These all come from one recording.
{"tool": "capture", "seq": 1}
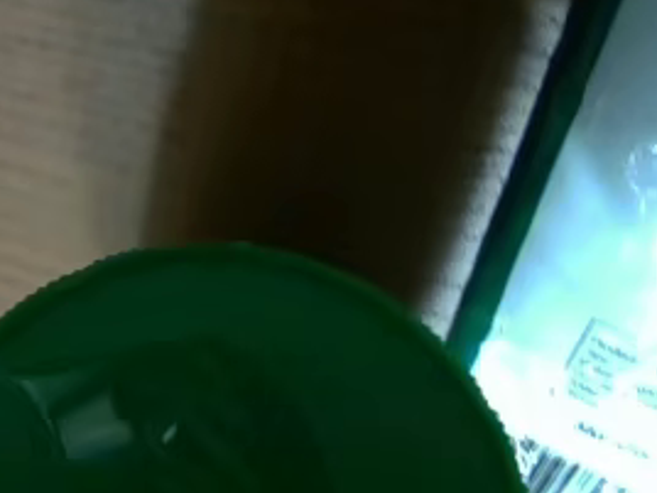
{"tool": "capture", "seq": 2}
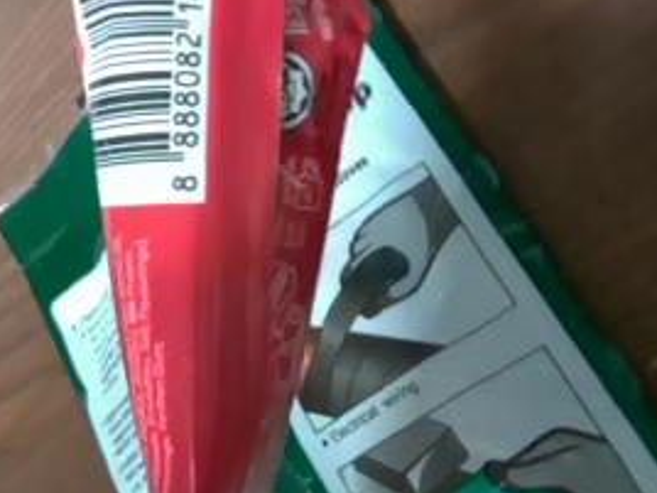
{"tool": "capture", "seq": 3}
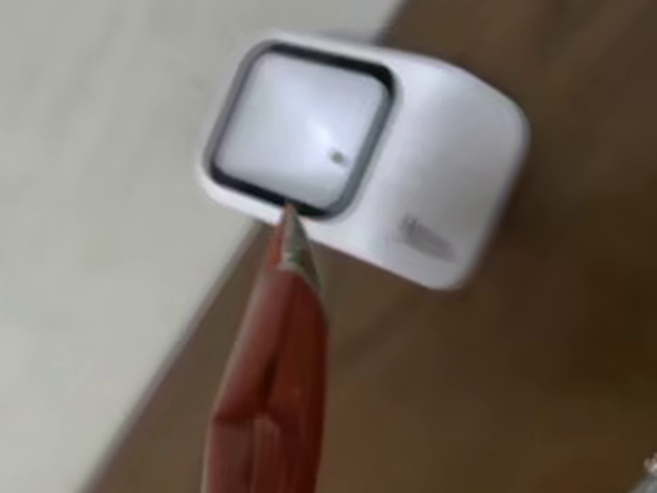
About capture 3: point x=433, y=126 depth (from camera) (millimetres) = 347
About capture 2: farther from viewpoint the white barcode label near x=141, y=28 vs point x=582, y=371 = point x=582, y=371
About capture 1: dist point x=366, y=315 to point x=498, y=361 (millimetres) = 64
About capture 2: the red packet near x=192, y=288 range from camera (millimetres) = 81
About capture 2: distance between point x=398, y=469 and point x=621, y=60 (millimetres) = 88
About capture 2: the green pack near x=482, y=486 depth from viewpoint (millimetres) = 153
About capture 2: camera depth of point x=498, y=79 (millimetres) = 175
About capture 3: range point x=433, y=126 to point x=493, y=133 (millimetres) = 31
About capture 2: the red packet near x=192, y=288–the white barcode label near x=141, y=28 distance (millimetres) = 28
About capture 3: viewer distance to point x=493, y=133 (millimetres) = 363
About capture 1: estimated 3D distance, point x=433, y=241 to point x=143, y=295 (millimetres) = 69
